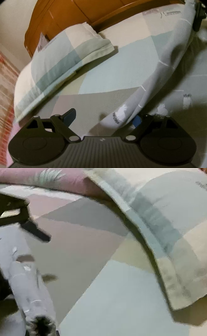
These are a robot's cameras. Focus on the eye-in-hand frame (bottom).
I'd like to know how much farther the matching pillow @ <191, 231> is than the bed sheet @ <129, 334> from where the camera is.
102 millimeters
In this picture, how far from the camera is the pink blanket @ <35, 174>?
941 millimeters
Depth of the spot at <71, 268> from the viewer?
408 millimeters
Give an estimate of the distance between the matching pillow @ <191, 231> and the spot at <47, 226>.
345 millimeters
